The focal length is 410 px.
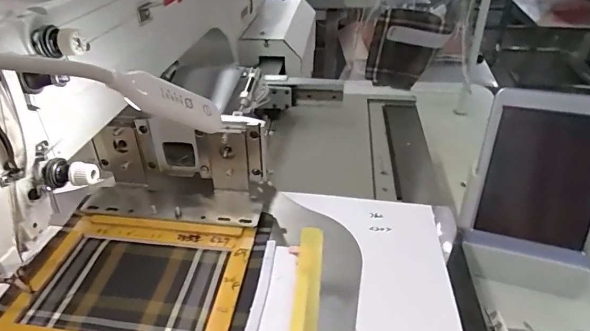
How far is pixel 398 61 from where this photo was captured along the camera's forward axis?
91.8 centimetres

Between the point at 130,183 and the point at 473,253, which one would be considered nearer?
the point at 130,183

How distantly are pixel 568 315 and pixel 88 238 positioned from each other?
1.927 feet

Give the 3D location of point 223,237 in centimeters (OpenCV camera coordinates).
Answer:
(-8.0, 8.0, 45.2)

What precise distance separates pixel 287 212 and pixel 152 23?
0.896ft

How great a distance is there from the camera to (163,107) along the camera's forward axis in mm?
275

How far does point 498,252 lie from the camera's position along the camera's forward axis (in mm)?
565

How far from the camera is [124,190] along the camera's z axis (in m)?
0.510

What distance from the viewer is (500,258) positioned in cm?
56.6

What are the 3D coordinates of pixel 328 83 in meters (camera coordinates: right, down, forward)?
(0.051, -0.130, 0.661)

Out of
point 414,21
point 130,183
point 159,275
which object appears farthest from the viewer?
point 414,21

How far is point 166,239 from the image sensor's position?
0.452m

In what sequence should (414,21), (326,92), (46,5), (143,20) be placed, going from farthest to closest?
(414,21) > (326,92) > (143,20) > (46,5)

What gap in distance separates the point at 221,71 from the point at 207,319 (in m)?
0.360

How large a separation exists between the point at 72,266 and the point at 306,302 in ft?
0.826

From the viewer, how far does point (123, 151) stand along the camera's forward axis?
1.604 feet

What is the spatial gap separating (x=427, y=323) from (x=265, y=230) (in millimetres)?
190

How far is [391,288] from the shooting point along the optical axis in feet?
1.399

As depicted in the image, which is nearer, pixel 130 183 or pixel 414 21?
pixel 130 183

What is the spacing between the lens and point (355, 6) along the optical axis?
194.6 cm

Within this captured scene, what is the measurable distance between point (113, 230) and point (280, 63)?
443 millimetres

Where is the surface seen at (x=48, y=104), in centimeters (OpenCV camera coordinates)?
(-19.1, -4.8, 30.5)

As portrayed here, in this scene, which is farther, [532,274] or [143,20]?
[532,274]
